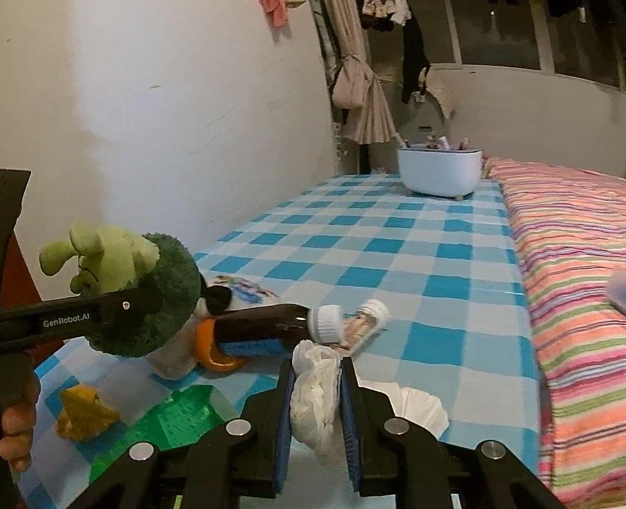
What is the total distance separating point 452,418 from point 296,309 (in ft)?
0.50

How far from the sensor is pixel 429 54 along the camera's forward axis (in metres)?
2.09

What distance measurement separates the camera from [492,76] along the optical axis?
195.0cm

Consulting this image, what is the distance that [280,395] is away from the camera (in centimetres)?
9.0

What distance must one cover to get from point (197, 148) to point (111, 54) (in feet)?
1.26

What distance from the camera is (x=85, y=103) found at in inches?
19.80

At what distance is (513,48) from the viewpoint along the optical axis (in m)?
1.77

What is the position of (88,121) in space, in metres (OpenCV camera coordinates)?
(-0.488, -0.307, 0.520)

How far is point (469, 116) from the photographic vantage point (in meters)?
2.17

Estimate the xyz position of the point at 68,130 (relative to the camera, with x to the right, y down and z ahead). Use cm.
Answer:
(-51.1, -27.9, 48.0)

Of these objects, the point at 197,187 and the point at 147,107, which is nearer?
the point at 147,107

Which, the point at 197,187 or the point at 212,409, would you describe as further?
the point at 197,187

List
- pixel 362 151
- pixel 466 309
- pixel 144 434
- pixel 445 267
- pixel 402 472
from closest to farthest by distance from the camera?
pixel 402 472 → pixel 144 434 → pixel 466 309 → pixel 445 267 → pixel 362 151

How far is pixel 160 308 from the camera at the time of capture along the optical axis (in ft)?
0.67

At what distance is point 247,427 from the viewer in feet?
0.24

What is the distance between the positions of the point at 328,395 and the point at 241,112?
105.9 centimetres

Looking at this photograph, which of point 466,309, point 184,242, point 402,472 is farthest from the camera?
point 184,242

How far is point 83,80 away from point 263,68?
0.73 meters

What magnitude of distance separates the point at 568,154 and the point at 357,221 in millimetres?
2484

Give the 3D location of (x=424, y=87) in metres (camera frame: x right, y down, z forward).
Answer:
(0.678, -1.045, 1.676)

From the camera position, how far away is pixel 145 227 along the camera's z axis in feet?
2.30

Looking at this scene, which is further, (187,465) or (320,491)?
(320,491)

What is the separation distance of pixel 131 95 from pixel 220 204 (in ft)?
1.44
